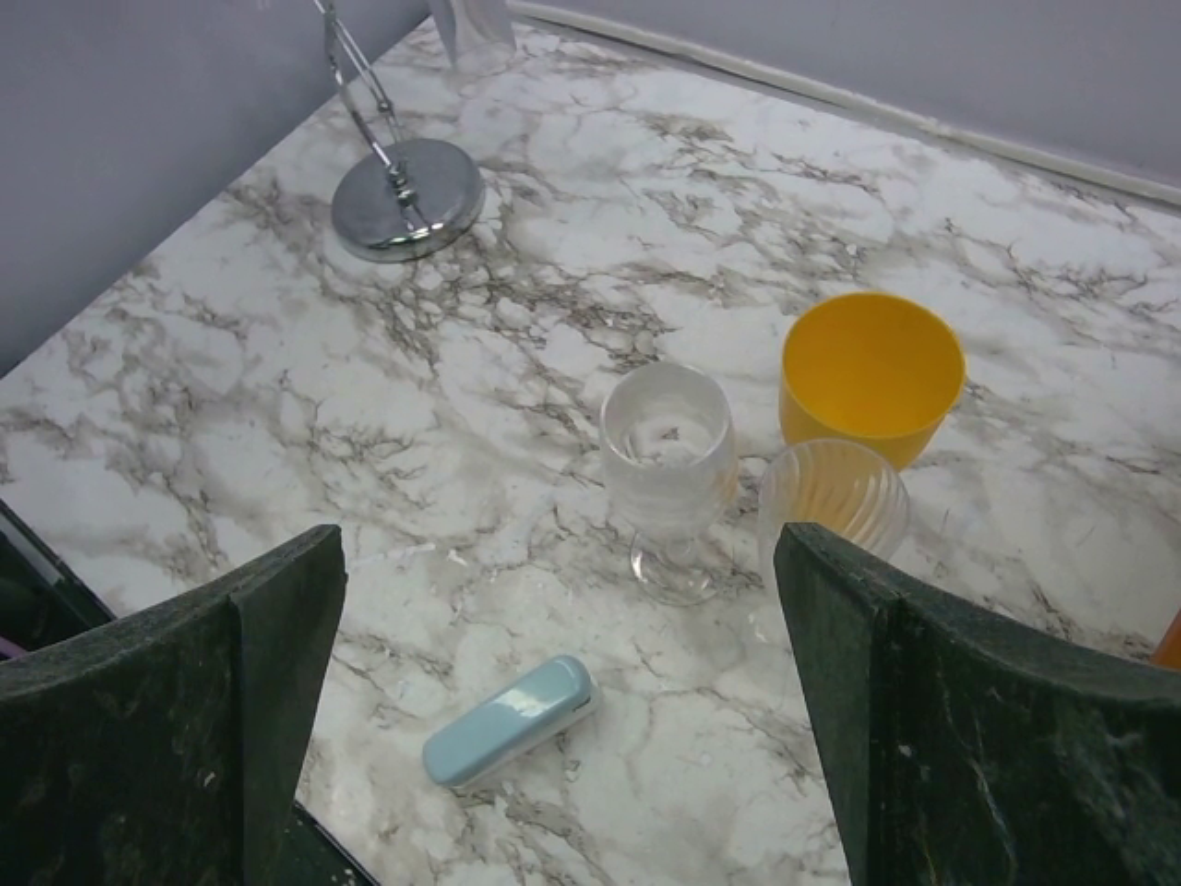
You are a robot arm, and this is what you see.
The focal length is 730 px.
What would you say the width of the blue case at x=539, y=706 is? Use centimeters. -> That'd be about 3.4 centimeters.
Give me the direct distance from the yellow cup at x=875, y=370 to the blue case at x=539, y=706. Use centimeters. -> Close to 25.4 centimeters.
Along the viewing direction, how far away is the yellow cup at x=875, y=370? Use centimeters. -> 37.5 centimeters, roughly.
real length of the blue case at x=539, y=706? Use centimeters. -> That's around 10.6 centimeters.
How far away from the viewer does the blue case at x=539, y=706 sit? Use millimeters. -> It's about 399 millimeters away.
